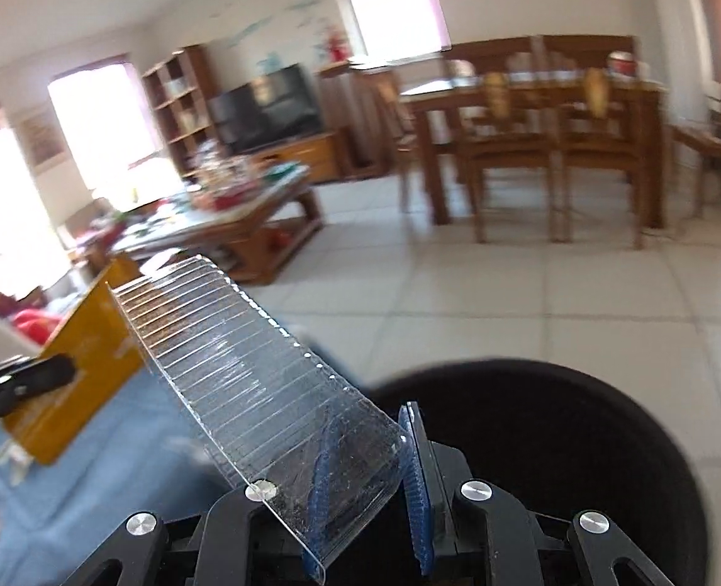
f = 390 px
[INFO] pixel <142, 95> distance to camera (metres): 3.95
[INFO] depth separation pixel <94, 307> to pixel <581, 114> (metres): 1.45
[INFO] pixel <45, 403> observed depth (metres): 0.17
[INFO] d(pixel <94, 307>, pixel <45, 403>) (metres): 0.07
